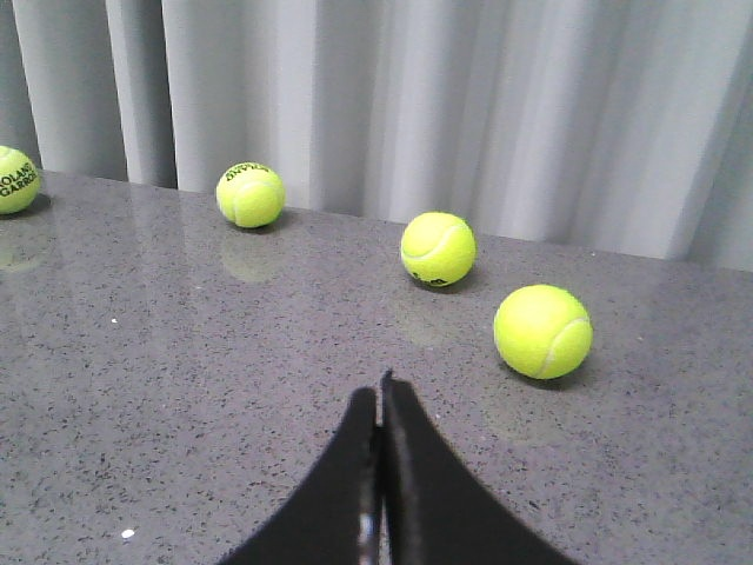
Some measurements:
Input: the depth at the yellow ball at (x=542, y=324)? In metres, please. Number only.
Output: 0.391
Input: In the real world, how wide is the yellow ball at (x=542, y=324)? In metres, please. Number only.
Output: 0.065
